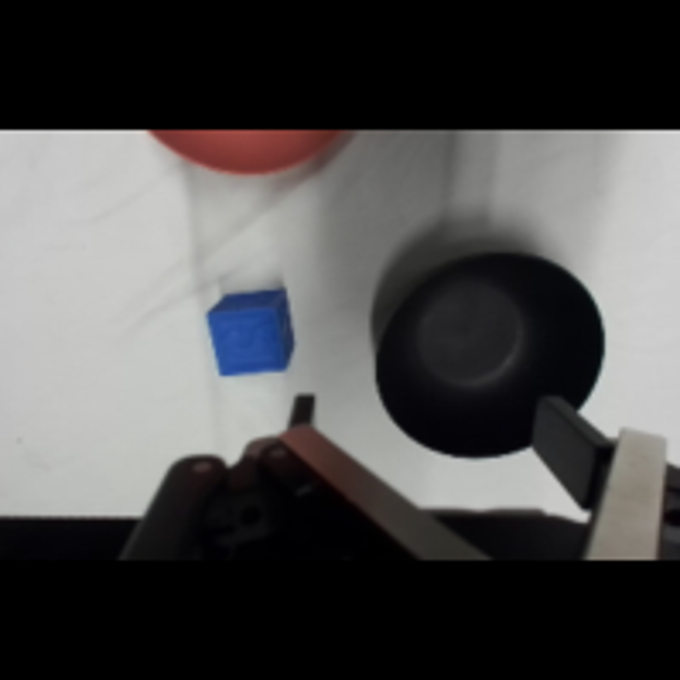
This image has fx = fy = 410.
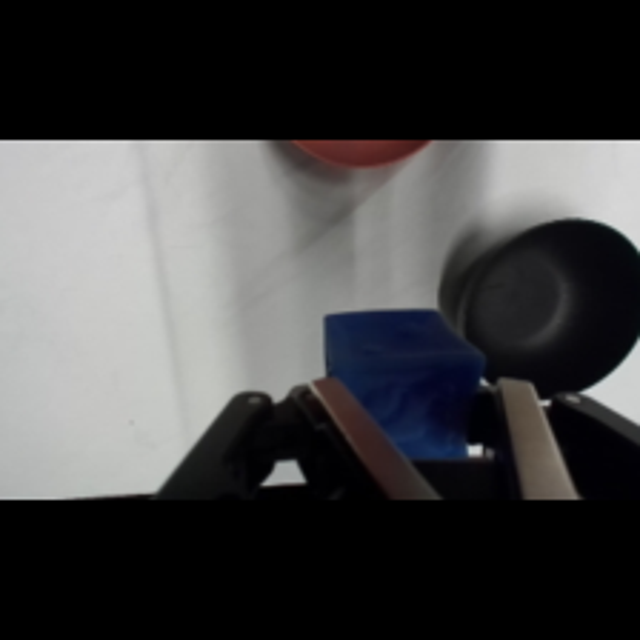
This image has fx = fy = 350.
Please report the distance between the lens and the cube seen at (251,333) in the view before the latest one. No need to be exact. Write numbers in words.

Thirty-three centimetres

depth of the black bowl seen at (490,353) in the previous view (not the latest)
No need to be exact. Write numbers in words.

Thirty-eight centimetres

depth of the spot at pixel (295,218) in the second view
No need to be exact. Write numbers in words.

Thirty-five centimetres

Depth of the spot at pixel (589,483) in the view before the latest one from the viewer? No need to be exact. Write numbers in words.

Eleven centimetres

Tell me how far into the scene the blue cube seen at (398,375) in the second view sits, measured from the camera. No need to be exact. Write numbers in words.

Twelve centimetres

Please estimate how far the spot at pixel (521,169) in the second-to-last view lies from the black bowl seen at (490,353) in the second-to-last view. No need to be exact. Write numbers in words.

Sixteen centimetres

